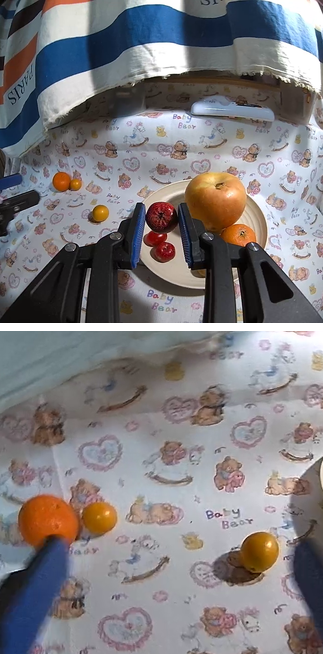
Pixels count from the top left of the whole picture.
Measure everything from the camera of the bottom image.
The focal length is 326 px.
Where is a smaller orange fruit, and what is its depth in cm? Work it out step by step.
Position in the image: (99, 517)
Edges: (91, 503), (107, 532)
Size in pixels = sqrt((107 - 91)**2 + (532 - 503)**2) = 33 px
Physical size ~ 2.8 cm
Depth = focal length * physical size / size in pixels = 326 * 2.8 / 33 = 27.7 cm
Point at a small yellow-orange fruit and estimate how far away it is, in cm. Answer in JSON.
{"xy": [259, 551], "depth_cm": 21.9}
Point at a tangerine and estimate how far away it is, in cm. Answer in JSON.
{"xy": [47, 519], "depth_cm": 23.2}
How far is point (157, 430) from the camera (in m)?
0.269
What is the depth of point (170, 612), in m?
0.204
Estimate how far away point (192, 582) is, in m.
0.225
